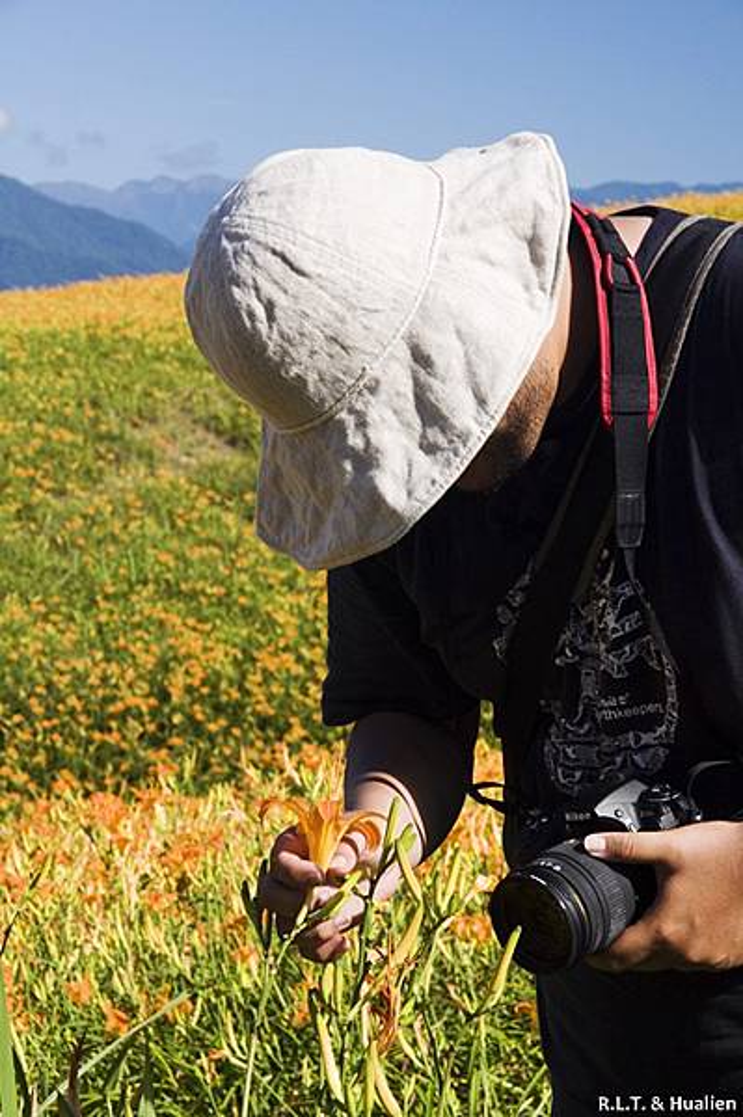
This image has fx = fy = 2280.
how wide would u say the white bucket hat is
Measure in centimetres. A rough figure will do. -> 29cm
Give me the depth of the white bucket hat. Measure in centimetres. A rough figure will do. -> 150cm
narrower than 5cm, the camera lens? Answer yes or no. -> no
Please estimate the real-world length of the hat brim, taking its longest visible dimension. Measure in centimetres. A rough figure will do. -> 32cm
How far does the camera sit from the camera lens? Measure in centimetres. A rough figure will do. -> 146cm
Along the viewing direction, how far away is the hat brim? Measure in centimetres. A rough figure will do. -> 151cm
